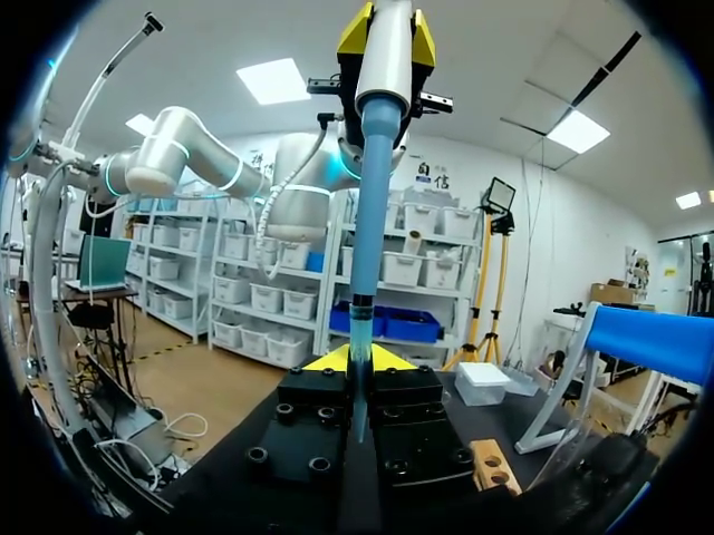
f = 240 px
camera depth of pixel (315, 167) (cm): 34
depth excess of pixel (471, 208) over pixel (343, 168) (cm): 190
closer to viewer pixel (198, 382) vs pixel (270, 164): pixel (198, 382)
range to pixel (426, 243) (cm): 192
